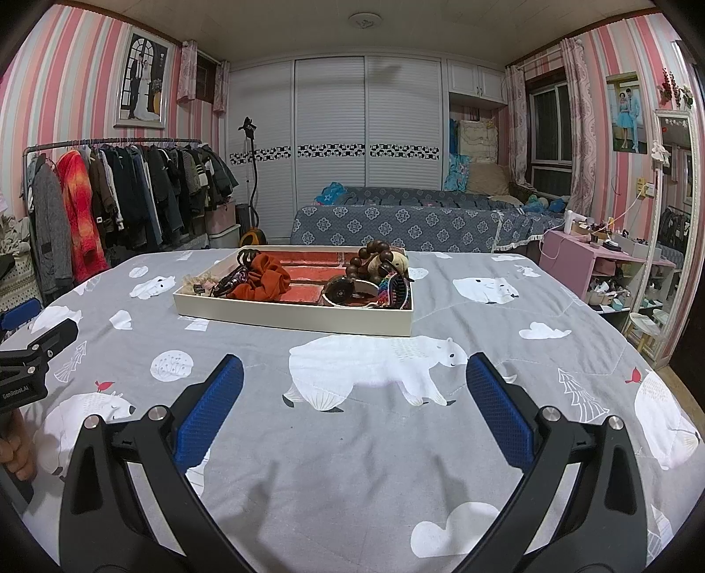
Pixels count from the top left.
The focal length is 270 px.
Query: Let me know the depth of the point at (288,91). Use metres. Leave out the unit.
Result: 2.868
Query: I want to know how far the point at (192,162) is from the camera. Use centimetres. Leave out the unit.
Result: 188.3
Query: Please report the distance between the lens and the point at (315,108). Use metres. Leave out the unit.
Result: 2.973
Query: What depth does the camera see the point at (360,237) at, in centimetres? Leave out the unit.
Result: 156.6
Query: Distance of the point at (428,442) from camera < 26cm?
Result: Yes.
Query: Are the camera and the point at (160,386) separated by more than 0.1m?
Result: Yes.
